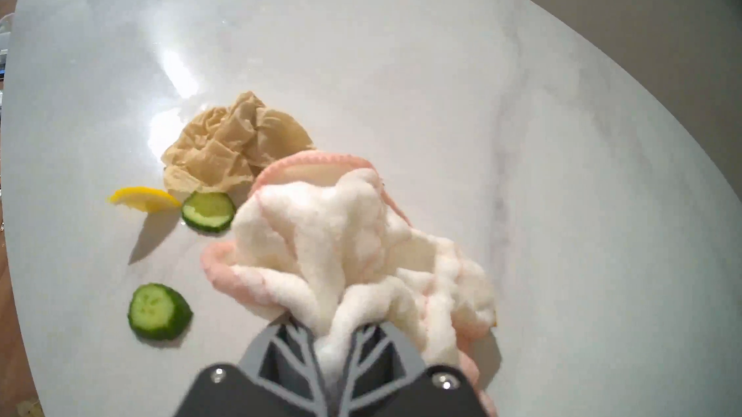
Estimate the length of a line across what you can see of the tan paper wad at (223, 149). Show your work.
Physical size ≈ 8.2 cm
Edges: (164, 184), (287, 113)
Size in pixels = sqrt((287 - 164)^2 + (184 - 113)^2) = 142 px
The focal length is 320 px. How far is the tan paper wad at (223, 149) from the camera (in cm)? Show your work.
Distance = focal length * physical size / size in pixels = 320 * 8.2 / 142 = 18.5 cm
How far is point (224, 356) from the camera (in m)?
0.141
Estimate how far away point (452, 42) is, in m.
0.358
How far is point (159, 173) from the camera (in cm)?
18.8
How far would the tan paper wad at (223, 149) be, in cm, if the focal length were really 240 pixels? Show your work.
Distance = focal length * physical size / size in pixels = 240 * 8.2 / 142 = 13.9 cm
